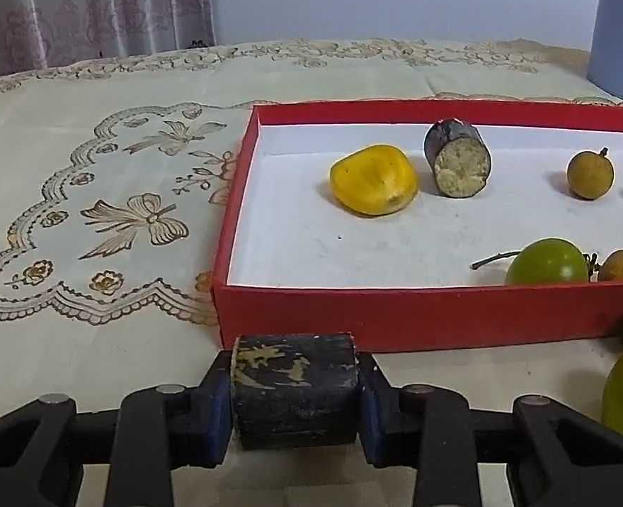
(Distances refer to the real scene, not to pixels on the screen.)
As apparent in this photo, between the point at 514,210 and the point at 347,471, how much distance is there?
0.609 ft

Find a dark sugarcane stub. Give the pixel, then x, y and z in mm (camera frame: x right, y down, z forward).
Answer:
(293,390), at (-4, 34, 130)

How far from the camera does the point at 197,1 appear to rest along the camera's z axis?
4.148ft

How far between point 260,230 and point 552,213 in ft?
0.538

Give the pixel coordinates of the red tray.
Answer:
[411, 315]

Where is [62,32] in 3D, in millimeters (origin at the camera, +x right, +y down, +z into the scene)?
(-486, -429, 893)

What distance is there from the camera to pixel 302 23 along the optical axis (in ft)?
4.047

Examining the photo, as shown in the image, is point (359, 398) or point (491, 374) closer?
point (359, 398)

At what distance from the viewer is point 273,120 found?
337 millimetres

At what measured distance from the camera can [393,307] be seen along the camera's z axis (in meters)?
0.184

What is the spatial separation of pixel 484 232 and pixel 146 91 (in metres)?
0.363

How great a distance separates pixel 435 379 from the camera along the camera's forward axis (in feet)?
0.617

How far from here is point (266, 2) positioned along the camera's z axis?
1.232 meters

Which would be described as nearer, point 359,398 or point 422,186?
point 359,398

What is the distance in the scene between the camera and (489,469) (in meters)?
0.150

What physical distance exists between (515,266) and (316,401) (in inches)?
4.35

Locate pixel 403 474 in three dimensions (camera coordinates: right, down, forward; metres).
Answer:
(0.029, 0.069, 0.155)

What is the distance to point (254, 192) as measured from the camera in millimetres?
299

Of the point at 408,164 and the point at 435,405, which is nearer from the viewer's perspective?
the point at 435,405
